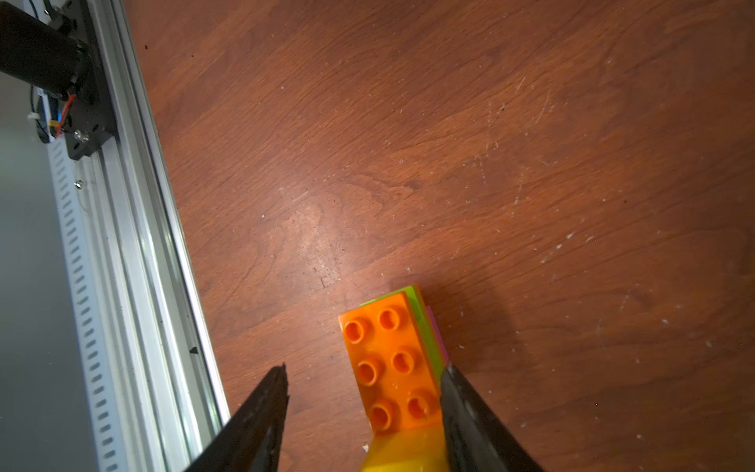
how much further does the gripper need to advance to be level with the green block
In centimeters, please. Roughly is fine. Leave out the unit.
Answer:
1
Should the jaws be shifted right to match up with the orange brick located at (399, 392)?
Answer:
Yes
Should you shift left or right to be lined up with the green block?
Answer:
right
